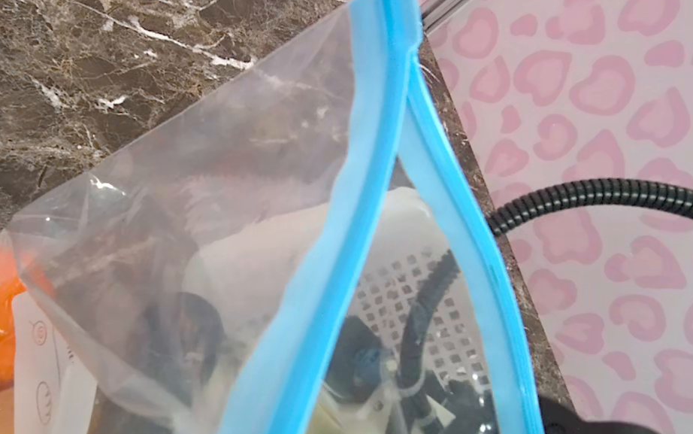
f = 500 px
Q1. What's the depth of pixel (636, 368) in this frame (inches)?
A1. About 30.1 in.

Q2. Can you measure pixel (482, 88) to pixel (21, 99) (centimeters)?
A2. I get 69.4 cm.

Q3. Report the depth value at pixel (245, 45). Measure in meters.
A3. Depth: 0.524 m.

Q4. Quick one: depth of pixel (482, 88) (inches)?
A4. I'd say 33.8 in.

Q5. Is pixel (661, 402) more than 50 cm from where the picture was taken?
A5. yep

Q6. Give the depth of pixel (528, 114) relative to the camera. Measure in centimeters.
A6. Somewhere near 81.8 cm.

